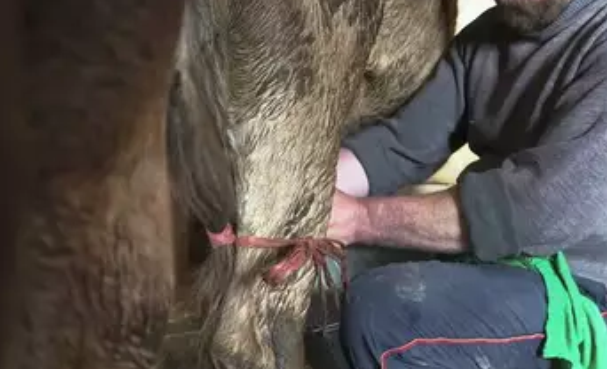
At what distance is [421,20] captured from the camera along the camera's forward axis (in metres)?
2.46

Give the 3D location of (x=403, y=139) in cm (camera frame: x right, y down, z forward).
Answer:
(24, -11, 241)

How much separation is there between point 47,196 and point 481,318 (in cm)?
147

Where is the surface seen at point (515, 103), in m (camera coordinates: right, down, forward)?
(0.46, -0.17, 2.17)

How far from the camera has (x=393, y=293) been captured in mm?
2076

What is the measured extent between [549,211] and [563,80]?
31 centimetres

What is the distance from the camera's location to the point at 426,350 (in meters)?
2.08

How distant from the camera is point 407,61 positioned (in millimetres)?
2475

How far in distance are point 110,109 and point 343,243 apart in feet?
4.32

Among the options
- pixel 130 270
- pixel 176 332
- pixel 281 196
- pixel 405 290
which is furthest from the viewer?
pixel 176 332

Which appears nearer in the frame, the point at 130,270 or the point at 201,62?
the point at 130,270

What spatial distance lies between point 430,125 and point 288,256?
714 millimetres

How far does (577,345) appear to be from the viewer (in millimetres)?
2032

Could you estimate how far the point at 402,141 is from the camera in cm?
242

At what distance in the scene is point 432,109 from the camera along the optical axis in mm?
2386

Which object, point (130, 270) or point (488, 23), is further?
point (488, 23)

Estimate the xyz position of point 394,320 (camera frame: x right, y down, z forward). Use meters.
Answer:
(0.19, 0.28, 2.06)

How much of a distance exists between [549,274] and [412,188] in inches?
37.0

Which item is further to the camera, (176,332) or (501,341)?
(176,332)

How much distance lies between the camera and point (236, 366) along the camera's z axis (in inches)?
72.7

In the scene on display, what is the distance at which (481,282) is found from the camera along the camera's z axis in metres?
2.06

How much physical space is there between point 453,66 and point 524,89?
26cm

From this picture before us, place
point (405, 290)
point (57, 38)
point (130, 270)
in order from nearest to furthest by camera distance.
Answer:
point (57, 38)
point (130, 270)
point (405, 290)
